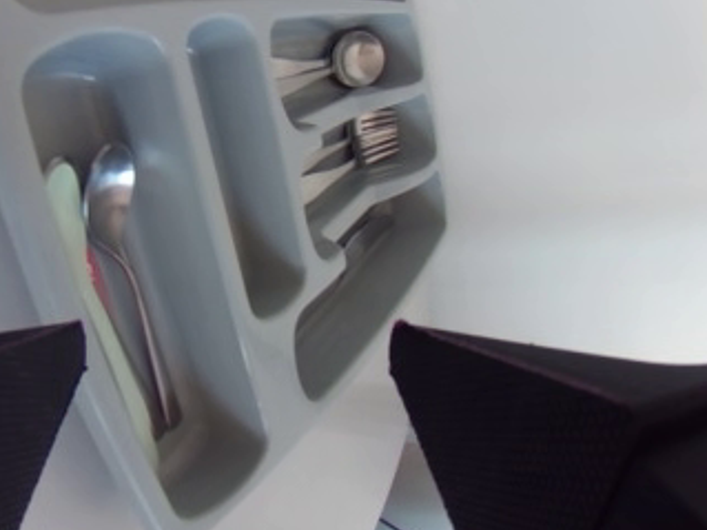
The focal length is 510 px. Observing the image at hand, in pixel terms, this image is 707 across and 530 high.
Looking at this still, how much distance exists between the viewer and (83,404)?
14.0 centimetres

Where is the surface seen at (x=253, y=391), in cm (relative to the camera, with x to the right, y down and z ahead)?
(-4.0, 5.4, 20.5)

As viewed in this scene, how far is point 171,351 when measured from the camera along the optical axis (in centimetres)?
20.1

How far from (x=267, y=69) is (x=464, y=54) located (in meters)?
0.49

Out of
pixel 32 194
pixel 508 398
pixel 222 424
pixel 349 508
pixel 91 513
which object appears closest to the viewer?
pixel 508 398

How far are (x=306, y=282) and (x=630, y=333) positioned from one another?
2.181 feet

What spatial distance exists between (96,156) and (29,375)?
4.26 inches

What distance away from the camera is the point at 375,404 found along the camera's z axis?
45.5cm

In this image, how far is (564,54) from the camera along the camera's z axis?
566 mm

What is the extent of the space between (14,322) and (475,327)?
0.73m

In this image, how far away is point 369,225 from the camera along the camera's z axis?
1.298ft

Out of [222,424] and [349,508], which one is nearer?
[222,424]

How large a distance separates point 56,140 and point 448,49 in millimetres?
577

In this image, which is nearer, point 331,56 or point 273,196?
point 273,196

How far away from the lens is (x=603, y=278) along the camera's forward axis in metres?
0.68

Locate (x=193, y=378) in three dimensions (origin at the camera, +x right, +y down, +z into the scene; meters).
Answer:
(-0.068, 0.051, 0.209)

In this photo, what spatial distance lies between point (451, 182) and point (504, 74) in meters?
0.17

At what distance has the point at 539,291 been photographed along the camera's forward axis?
730 millimetres

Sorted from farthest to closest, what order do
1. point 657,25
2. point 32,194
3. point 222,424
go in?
point 657,25
point 222,424
point 32,194

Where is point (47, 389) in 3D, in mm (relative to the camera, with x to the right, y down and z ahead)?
(-55, 25, 80)

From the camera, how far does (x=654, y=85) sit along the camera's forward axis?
1.764ft

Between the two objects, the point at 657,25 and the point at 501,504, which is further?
the point at 657,25

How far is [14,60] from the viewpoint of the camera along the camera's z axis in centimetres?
10.5
